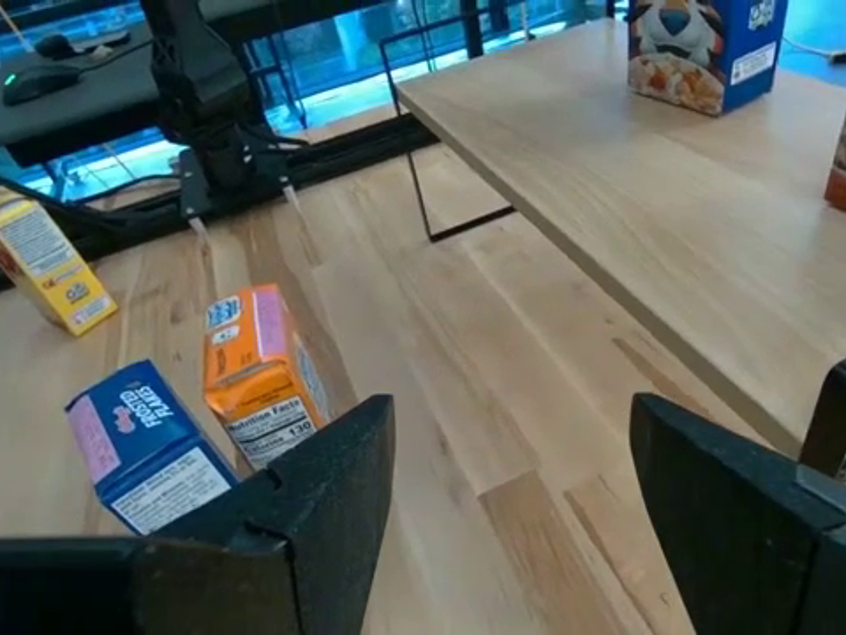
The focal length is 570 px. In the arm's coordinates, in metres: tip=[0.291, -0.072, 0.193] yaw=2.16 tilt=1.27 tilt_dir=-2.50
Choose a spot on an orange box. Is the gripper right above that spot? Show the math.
Orange box: at (265, 390)
Spot straight below the gripper: below the picture
Gap right in the picture ≈ -0.117 m
Gap up in the picture ≈ 0.109 m
Picture right, in the arm's axes = (cos(yaw), sin(yaw)) = (cos(2.16), sin(2.16)) = (-0.556, 0.831)
Picture up, in the arm's axes = (-sin(yaw), cos(yaw)) = (-0.831, -0.556)
Move = gap right * picture right + gap up * picture up = -0.117 * (-0.556, 0.831) + 0.109 * (-0.831, -0.556) = (-0.026, -0.158) m
Goal = tip + move = (0.291, -0.072) + (-0.026, -0.158) = (0.265, -0.230) m
Distance to move = sqrt((-0.026)^2 + (-0.158)^2) = 0.160 m
Lined up (within 0.02 m)? 0.160 >= 0.02, so no
